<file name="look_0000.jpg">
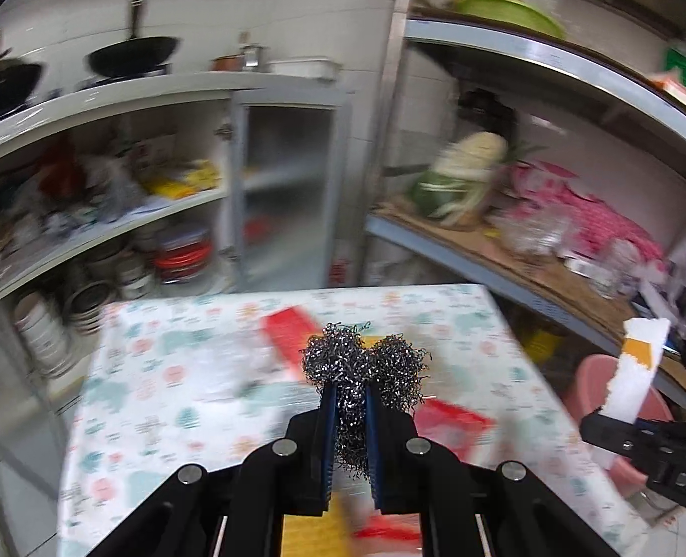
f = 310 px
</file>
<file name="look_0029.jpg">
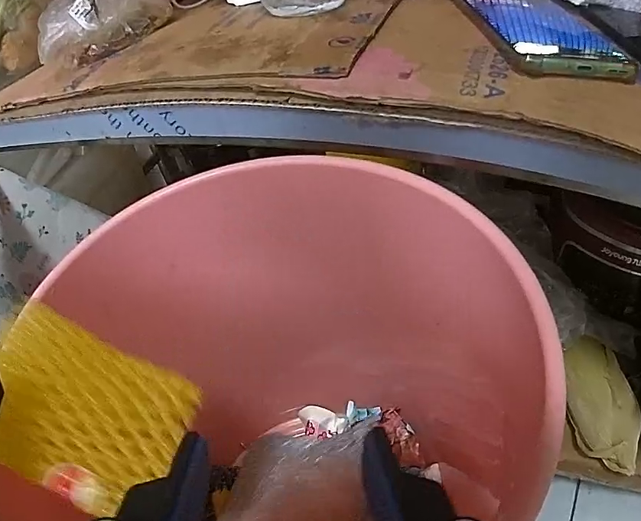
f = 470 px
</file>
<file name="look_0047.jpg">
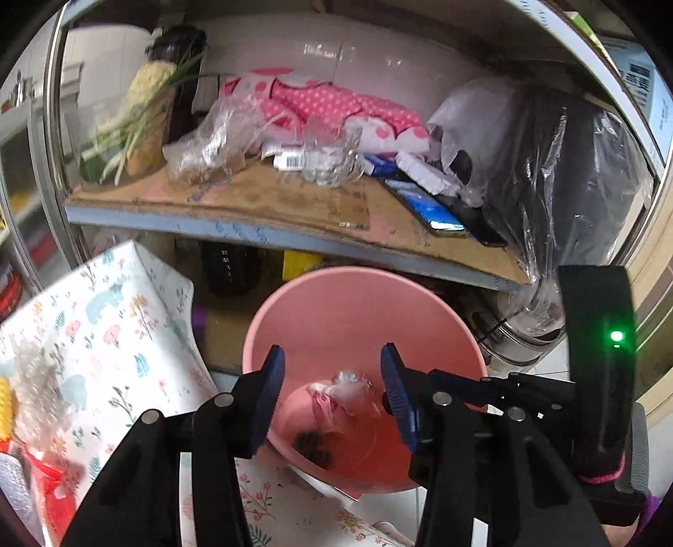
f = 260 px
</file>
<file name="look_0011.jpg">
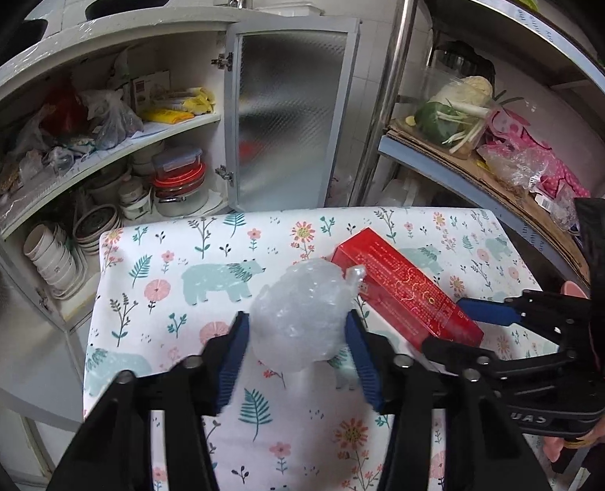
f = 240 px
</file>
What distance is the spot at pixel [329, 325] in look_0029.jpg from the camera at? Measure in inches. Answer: Approximately 11.2 inches.
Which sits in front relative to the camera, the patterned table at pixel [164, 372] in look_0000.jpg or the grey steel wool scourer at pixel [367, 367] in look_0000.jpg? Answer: The grey steel wool scourer.
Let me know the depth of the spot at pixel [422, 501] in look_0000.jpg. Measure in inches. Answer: Somewhere near 2.2 inches.
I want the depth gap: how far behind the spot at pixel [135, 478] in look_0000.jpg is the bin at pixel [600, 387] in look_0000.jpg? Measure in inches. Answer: My estimate is 6.9 inches.
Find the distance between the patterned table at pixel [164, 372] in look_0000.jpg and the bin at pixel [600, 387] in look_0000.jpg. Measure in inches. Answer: Looks like 23.5 inches.
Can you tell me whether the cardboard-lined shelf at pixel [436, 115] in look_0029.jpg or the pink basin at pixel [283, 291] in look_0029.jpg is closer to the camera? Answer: The cardboard-lined shelf is in front.
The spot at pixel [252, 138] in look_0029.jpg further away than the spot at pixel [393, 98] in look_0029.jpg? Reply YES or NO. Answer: YES
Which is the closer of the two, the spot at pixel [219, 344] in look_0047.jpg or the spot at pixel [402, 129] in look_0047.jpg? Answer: The spot at pixel [402, 129] in look_0047.jpg is closer to the camera.
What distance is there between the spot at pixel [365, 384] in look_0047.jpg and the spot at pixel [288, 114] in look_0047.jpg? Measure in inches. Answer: The distance is about 19.6 inches.
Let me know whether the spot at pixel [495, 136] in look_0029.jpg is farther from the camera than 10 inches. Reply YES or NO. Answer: NO
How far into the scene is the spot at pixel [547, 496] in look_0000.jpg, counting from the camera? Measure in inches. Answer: Estimated at 1.7 inches.
